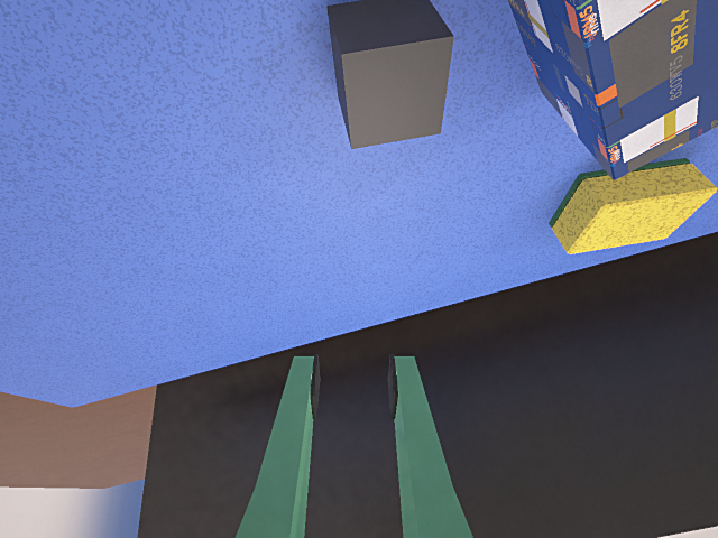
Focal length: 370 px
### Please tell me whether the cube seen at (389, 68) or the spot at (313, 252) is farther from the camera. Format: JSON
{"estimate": "spot at (313, 252)"}

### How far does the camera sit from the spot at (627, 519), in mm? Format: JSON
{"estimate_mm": 456}

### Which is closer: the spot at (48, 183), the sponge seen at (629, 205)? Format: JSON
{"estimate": "spot at (48, 183)"}

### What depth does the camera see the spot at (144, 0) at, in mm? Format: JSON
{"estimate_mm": 162}

